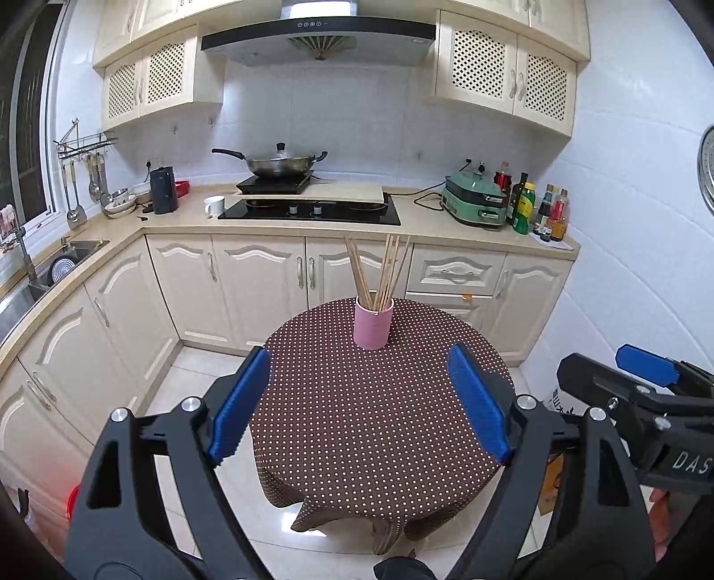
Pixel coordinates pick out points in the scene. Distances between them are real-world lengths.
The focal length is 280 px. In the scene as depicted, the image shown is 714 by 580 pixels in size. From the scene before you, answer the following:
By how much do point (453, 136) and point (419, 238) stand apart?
735 millimetres

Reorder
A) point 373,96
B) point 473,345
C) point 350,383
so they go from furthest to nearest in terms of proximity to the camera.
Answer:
point 373,96 → point 473,345 → point 350,383

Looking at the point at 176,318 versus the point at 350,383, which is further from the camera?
the point at 176,318

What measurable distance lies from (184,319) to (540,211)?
1.892m

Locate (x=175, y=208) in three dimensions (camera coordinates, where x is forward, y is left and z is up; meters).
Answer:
(1.131, 0.921, 0.338)

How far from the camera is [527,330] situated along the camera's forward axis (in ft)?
4.025

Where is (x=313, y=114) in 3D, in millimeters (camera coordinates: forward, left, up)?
(1243, 234, 839)

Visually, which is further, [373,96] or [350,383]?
[373,96]

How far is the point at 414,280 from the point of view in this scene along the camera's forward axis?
1084mm

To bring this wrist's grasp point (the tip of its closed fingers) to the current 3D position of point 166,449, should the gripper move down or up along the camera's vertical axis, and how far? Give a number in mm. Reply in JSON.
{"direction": "down", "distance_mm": 22}

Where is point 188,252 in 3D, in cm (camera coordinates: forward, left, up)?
(103.4, 74.1, 10.3)

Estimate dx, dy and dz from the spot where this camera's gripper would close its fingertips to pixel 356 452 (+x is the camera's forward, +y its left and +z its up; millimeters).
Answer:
(254, 4, -254)

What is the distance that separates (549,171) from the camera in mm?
1168

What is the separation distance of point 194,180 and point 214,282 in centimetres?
78.9

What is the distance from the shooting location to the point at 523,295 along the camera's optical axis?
1112 mm

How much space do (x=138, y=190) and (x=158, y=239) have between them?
0.665m

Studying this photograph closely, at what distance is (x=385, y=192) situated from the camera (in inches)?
55.84

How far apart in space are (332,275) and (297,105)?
921 millimetres

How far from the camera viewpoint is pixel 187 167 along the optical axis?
1.370 meters

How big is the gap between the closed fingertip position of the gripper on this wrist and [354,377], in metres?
0.433

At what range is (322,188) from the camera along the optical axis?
3.798ft

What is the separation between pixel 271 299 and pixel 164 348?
2.350ft

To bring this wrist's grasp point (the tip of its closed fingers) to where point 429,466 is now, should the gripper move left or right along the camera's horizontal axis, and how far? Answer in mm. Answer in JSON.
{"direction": "right", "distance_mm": 117}

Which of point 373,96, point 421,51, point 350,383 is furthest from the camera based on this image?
point 373,96

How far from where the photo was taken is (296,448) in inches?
15.00

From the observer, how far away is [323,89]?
117.2 centimetres

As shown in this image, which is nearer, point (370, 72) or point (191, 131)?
point (370, 72)
